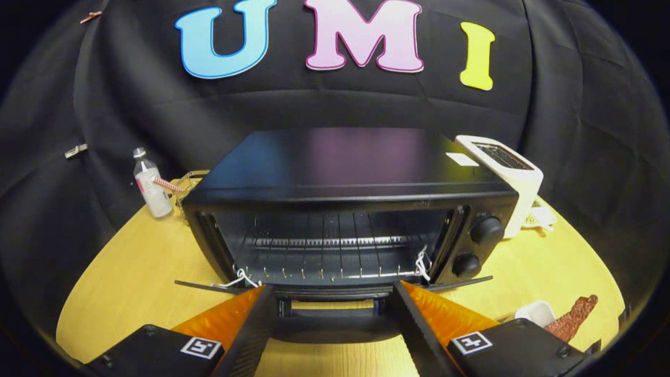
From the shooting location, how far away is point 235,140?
26.22 inches

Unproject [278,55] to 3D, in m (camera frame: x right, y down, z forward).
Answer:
(-0.155, -0.426, 0.555)

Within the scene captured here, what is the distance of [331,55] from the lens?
57.0 cm

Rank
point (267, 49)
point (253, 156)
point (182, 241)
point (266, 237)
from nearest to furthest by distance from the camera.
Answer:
point (253, 156) < point (266, 237) < point (182, 241) < point (267, 49)

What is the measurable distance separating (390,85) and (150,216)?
769mm

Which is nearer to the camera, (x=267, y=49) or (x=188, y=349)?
(x=188, y=349)

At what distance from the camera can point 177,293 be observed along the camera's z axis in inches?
10.74

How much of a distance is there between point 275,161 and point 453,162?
0.20 m

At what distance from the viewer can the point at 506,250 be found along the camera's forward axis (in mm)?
338

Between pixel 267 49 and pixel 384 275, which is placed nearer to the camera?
pixel 384 275

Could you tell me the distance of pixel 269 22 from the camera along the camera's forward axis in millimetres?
494

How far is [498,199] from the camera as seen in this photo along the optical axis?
0.19 metres

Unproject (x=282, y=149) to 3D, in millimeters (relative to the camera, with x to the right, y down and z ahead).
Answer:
(-64, -55, 282)

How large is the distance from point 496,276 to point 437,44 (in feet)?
2.40

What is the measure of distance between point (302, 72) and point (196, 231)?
574 mm

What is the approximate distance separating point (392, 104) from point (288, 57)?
0.34m

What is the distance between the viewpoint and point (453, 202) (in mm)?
186

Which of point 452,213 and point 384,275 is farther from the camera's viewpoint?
point 384,275

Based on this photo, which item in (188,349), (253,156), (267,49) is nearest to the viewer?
(188,349)

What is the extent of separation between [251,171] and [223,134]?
20.35 inches

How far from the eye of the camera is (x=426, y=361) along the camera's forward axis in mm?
66

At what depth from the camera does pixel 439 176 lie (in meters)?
0.21

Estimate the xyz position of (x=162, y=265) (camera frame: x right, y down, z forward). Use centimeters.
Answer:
(-30.9, 15.6, 32.3)
